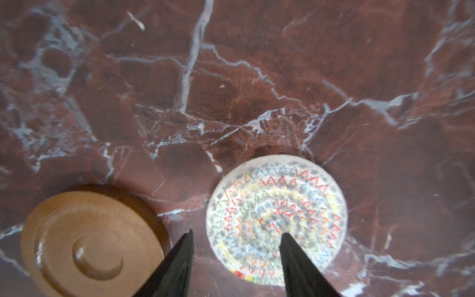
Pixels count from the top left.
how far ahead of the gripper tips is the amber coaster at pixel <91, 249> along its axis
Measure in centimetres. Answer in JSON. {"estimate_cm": 2.4}
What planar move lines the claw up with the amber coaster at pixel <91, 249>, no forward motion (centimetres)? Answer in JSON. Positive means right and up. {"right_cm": -11.3, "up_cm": -3.8}
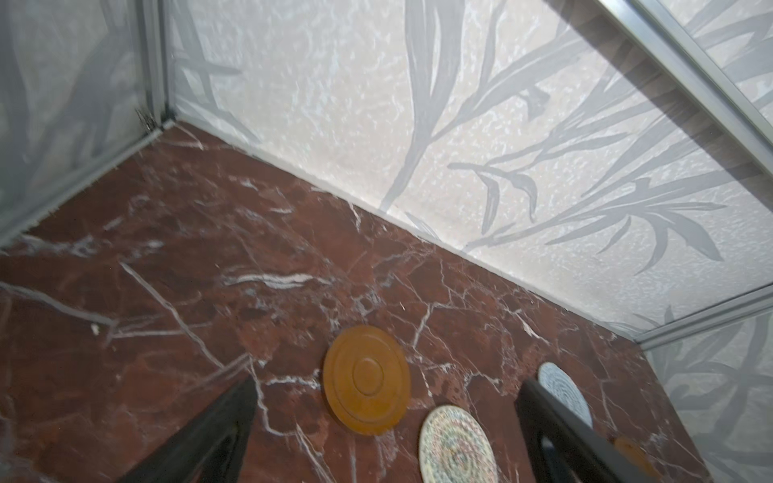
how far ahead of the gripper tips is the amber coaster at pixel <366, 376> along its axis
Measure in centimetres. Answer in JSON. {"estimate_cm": 15.1}
